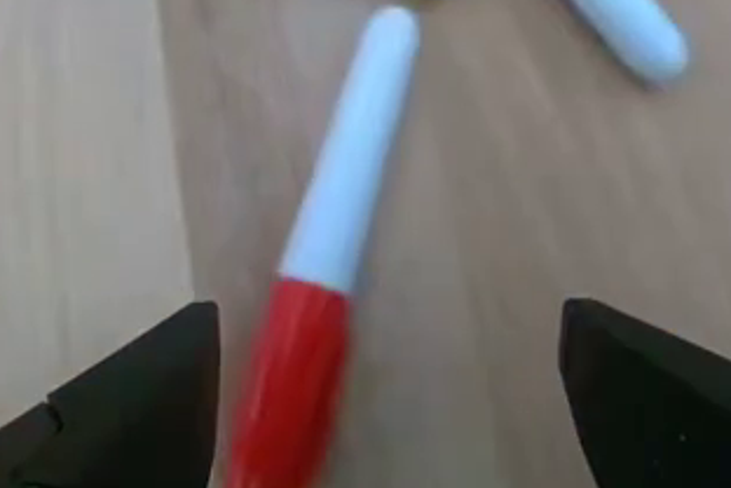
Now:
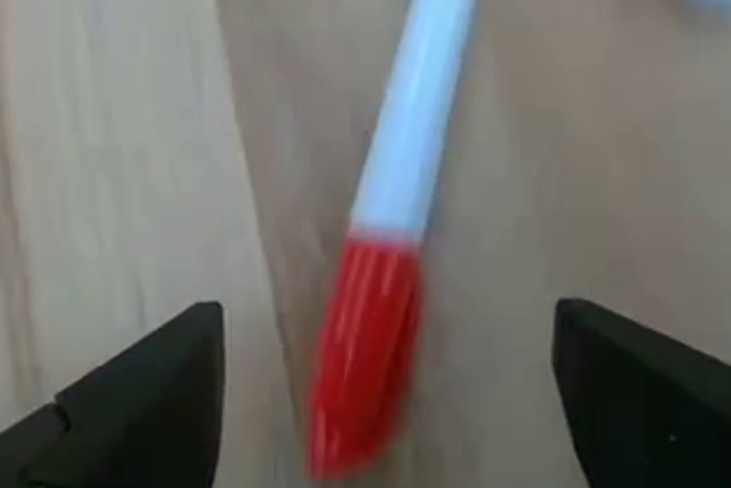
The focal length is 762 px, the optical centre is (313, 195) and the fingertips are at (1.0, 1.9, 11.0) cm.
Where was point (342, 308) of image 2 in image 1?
[266, 351]
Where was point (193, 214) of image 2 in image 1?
[125, 244]
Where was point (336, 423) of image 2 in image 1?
[255, 472]
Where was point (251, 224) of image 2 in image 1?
[183, 257]
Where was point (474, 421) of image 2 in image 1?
[396, 473]
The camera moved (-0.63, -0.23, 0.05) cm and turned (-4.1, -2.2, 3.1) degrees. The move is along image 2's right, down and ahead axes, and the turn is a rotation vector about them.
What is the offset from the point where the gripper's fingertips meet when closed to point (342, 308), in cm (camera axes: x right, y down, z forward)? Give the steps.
Match in image 1: (266, 351)
Lens distortion: small
Corrected for the turn = (266, 351) rotated by (4.1, 2.2, -3.1) degrees = (303, 296)
Shift in x = 303 − 342 = -39 px
Pixels from centre = 303 − 313 = -10 px
Depth = (focal length × move right − pixels from centre × move ahead) / shift = (762 × (-0.63) − (-10) × 0.05) / (-39) = (-480.06 − (-0.5)) / (-39) = -479.56 / (-39) = 12.3 cm
Right of the camera = (x − centre x) × depth / focal length = (342 − 313) × 12.3 / 762 = 0.5 cm
Down from the camera = (y − centre y) × depth / focal length = (308 − 195) × 12.3 / 762 = 1.8 cm
Offset = (right, down, depth) − fingertips = (0.5, 1.8, 12.3) − (1.0, 1.9, 11.0) = (-0.5, -0.1, 1.3) cm
If I closed now, would that point be between the fingertips? maybe
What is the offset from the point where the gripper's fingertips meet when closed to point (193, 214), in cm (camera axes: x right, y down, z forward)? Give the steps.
Match in image 1: (125, 244)
Lens distortion: small
Corrected for the turn = (125, 244) rotated by (4.1, 2.2, -3.1) degrees = (158, 198)
Shift in x = 158 − 193 = -35 px
Pixels from centre = 158 − 313 = -155 px
Depth = (focal length × move right − pixels from centre × move ahead) / shift = (762 × (-0.63) − (-155) × 0.05) / (-35) = (-480.06 − (-7.75)) / (-35) = -472.31 / (-35) = 13.5 cm
Right of the camera = (x − centre x) × depth / focal length = (193 − 313) × 13.5 / 762 = -2.1 cm
Down from the camera = (y − centre y) × depth / focal length = (214 − 195) × 13.5 / 762 = 0.3 cm
Offset = (right, down, depth) − fingertips = (-2.1, 0.3, 13.5) − (1.0, 1.9, 11.0) = (-3.1, -1.6, 2.5) cm
If I closed now, would that point be between the fingertips? no
